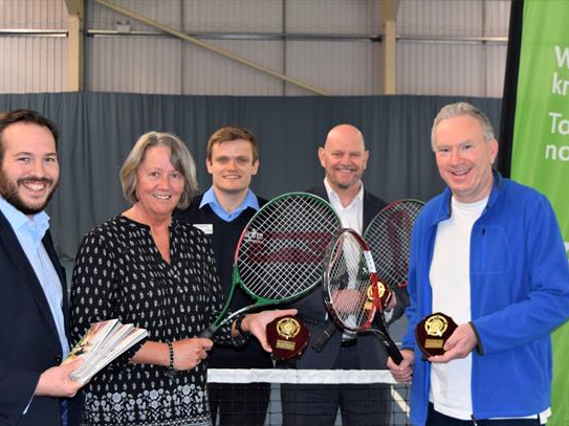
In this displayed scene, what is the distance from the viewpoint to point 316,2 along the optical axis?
1712 cm

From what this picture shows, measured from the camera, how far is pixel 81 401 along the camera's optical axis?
242cm

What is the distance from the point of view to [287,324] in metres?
2.67

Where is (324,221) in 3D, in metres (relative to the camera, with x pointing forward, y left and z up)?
(3.49, -0.19, -0.04)

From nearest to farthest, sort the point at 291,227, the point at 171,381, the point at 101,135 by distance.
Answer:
the point at 171,381, the point at 291,227, the point at 101,135

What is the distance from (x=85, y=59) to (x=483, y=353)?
16.1 meters

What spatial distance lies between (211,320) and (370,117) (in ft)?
46.9

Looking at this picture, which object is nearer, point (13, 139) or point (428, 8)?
point (13, 139)

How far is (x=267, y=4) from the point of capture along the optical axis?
1704 centimetres

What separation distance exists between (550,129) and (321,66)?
14352 mm

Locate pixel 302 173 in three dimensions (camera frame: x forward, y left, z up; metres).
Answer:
(16.95, -0.41, 0.92)

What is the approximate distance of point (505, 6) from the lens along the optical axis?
17.4 metres

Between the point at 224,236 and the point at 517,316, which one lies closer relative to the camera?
the point at 517,316

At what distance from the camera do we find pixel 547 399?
2500mm

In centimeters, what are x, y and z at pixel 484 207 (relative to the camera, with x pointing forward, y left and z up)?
(249, -68, 2)

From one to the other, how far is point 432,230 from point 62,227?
15.0 m

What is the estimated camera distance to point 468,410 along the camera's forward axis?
2463 millimetres

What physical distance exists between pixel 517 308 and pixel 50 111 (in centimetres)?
1566

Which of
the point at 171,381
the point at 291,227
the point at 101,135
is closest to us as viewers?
the point at 171,381

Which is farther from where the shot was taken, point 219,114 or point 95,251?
point 219,114

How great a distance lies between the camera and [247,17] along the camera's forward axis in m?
17.0

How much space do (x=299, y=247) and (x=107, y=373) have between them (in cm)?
119

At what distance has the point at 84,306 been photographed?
2.40 meters
